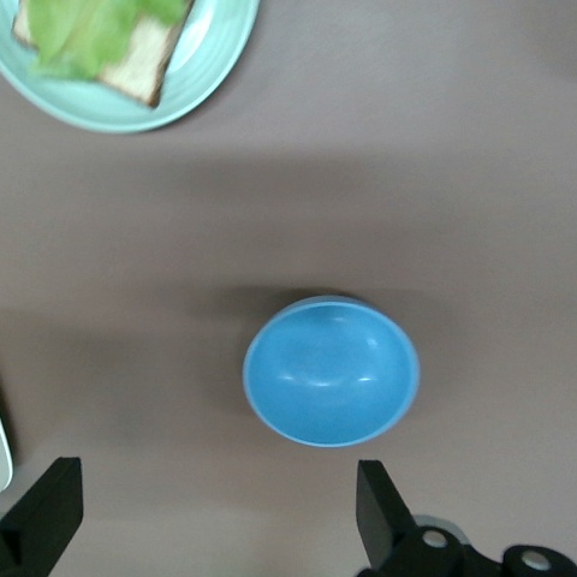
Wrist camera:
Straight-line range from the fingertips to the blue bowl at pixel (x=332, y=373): 264 millimetres.
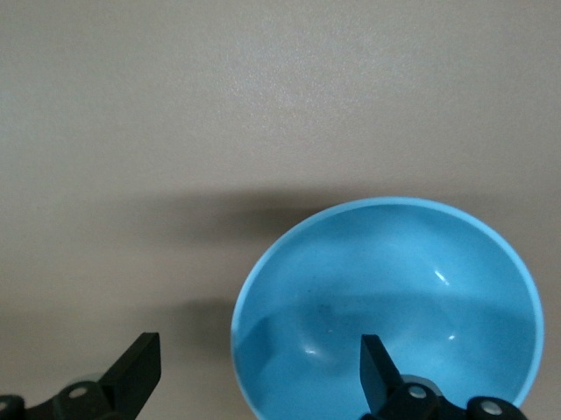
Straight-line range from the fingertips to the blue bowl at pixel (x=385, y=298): 74 millimetres.
